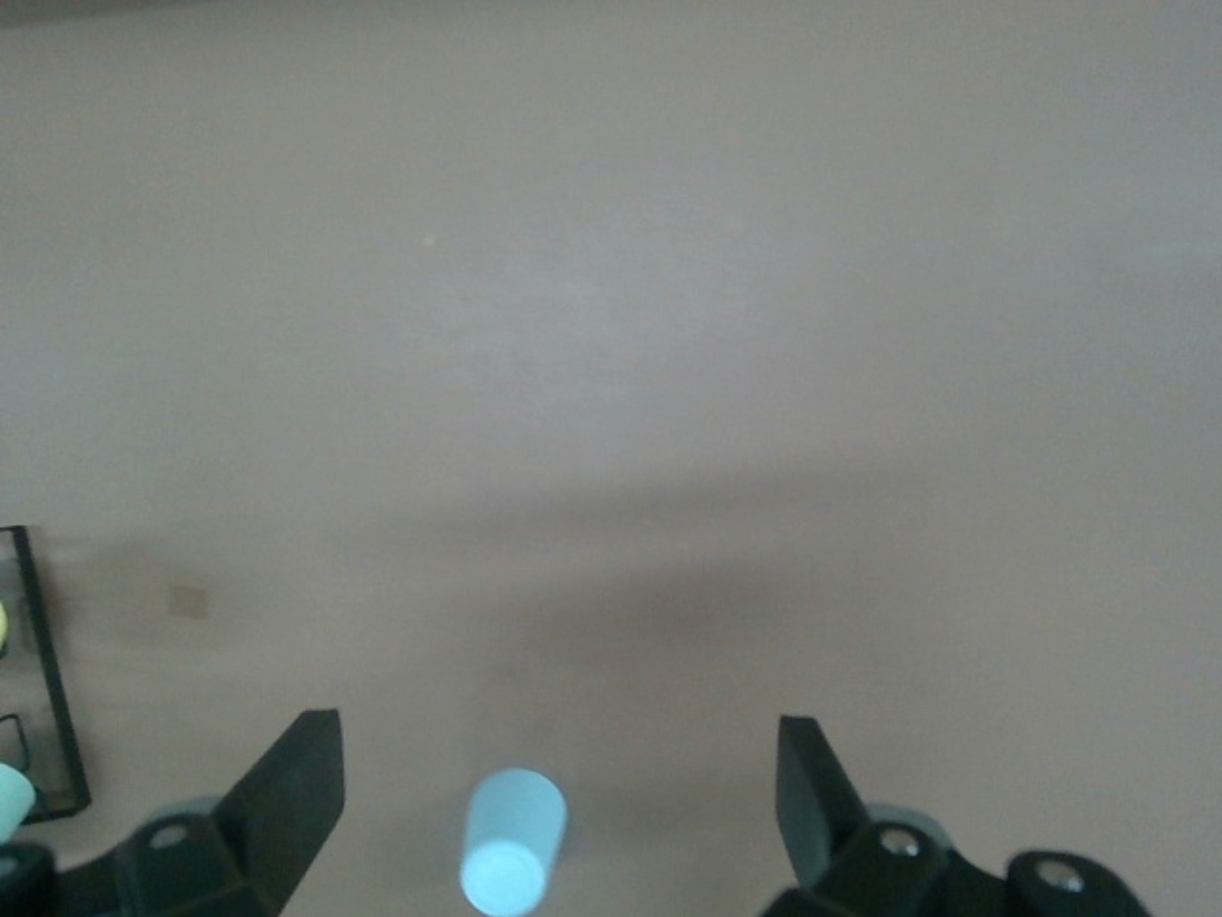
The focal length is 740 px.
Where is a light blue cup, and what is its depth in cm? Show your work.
Pixel: (520, 812)
Opposite edges: (466, 836), (559, 850)
Apparent size = sqrt((559 - 466)^2 + (850 - 836)^2) = 94 px
Physical size: about 6.7 cm
Distance = focal length * physical size / apparent size = 740 * 6.7 / 94 = 52.7 cm
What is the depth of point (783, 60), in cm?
52.7
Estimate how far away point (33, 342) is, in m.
0.536
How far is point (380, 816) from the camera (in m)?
0.578
